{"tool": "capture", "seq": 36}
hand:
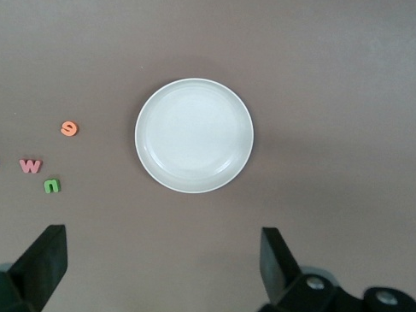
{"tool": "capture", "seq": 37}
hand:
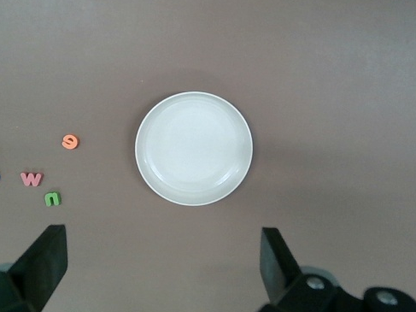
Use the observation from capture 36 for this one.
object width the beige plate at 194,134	20 cm
